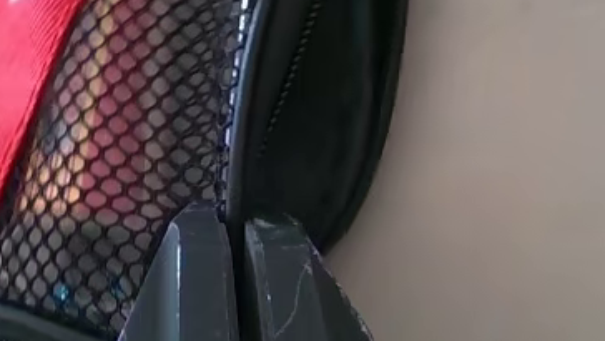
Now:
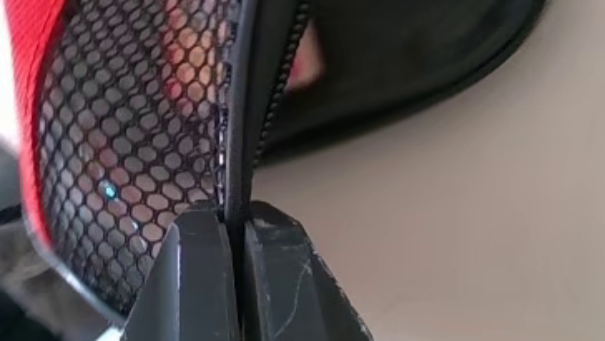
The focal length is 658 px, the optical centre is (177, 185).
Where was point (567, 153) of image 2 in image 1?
out of view
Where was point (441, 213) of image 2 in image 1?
out of view
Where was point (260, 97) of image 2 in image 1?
moved
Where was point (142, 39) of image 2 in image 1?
moved
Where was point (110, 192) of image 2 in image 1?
moved
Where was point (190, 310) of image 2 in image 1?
on the gripper
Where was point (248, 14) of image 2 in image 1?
moved
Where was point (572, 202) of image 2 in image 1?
out of view
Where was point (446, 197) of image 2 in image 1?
out of view
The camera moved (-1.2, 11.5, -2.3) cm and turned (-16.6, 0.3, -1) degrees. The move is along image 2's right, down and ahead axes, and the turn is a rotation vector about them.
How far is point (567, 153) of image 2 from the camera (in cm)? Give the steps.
Match in image 1: out of view, so can't triangulate
Estimated depth ~ 11.6 cm
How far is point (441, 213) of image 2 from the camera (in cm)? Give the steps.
Match in image 1: out of view, so can't triangulate
Estimated depth ~ 12.8 cm
